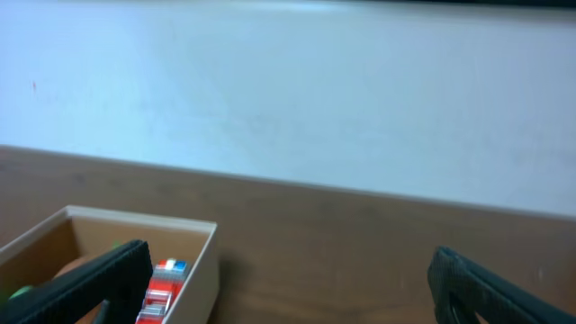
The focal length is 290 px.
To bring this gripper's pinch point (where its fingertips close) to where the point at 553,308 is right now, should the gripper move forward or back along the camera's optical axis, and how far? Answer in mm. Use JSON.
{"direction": "back", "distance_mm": 35}

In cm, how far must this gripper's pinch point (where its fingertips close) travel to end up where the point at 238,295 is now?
30.5

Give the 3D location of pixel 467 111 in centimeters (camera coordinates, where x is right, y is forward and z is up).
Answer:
(33.9, 54.0, 9.2)

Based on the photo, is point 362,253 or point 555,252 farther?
point 555,252

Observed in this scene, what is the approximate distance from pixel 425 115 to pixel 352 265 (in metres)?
0.319

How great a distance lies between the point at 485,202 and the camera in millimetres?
601

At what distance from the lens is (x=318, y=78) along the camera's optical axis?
0.556 metres

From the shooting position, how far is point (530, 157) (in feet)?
1.818

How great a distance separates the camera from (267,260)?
1.389 feet

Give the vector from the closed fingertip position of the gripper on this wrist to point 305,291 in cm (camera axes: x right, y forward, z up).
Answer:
(2.6, 28.1, -13.3)

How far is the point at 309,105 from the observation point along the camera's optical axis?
1.896ft

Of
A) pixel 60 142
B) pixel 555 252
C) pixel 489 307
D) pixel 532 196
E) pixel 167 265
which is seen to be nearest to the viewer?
pixel 489 307

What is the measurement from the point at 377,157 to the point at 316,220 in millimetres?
188

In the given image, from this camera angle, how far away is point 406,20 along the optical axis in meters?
0.500

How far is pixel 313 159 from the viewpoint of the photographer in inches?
24.41

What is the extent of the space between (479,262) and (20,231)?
0.707 metres

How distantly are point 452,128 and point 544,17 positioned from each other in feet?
0.711

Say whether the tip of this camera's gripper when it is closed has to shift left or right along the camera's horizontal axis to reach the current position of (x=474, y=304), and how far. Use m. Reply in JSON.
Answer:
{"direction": "right", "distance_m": 0.048}

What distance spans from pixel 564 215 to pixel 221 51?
0.761 m

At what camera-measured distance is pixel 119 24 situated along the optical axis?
0.576 m

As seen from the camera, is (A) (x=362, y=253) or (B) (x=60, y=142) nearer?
(A) (x=362, y=253)

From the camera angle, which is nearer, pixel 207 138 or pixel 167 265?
pixel 167 265

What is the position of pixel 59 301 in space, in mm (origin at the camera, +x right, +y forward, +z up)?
(-49, 63, -30)

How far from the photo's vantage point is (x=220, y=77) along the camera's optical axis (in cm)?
58.4

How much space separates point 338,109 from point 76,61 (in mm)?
565

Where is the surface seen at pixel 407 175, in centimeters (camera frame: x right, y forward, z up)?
(25.2, 60.3, -3.0)

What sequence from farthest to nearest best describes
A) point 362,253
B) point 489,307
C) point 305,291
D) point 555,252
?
point 555,252
point 362,253
point 305,291
point 489,307
